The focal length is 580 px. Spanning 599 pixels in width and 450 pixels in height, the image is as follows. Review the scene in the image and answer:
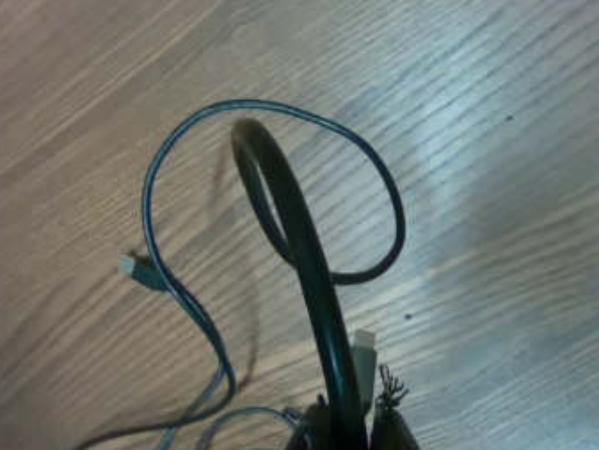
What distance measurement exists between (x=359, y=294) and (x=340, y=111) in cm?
12.1

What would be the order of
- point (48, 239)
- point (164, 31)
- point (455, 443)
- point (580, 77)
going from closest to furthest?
point (580, 77), point (455, 443), point (164, 31), point (48, 239)

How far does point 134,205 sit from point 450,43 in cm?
24.4

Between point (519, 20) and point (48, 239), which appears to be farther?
point (48, 239)

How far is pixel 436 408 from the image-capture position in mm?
372

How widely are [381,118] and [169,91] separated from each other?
0.149m

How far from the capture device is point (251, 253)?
15.84 inches

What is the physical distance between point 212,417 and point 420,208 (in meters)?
0.212

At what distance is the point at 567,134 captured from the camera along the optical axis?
1.086ft

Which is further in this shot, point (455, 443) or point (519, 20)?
point (455, 443)

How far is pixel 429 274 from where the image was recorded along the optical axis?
1.198ft

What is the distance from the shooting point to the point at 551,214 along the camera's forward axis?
338 millimetres

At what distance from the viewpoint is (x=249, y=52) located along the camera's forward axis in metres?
0.390

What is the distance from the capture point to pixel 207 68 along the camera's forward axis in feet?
1.314

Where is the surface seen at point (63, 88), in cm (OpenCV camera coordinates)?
(-16.8, -9.8, 43.7)

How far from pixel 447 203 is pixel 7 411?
0.378m

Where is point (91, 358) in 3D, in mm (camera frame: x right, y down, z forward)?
(-153, 100, 450)

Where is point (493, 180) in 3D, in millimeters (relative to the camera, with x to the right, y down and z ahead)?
(121, -28, 347)

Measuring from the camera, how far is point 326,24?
37.2cm

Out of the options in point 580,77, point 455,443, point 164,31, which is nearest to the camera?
point 580,77

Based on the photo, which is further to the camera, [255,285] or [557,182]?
[255,285]

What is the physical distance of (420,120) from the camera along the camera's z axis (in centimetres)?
35.8

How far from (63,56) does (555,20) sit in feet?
1.105
